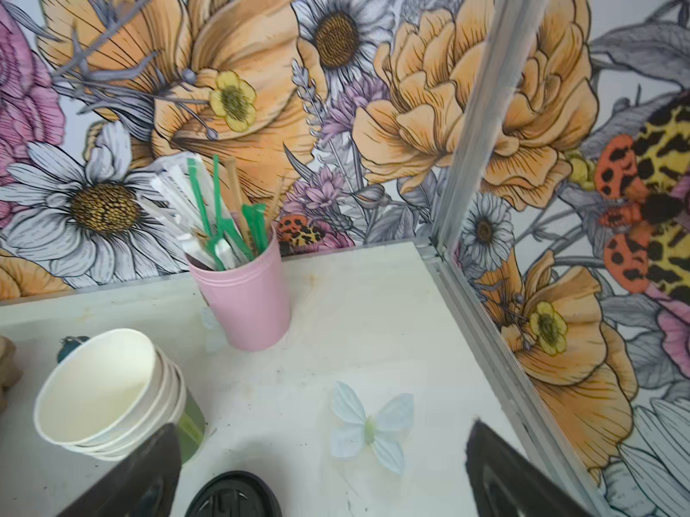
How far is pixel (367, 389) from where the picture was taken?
It's 37.1 centimetres away.
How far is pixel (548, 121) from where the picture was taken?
It's 36.5 centimetres away.
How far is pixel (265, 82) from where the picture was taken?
It's 36.7 centimetres away.
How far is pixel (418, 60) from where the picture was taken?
It's 39.6 centimetres away.
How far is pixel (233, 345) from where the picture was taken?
It's 39.7 centimetres away.
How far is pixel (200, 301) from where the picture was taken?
It's 45.8 centimetres away.
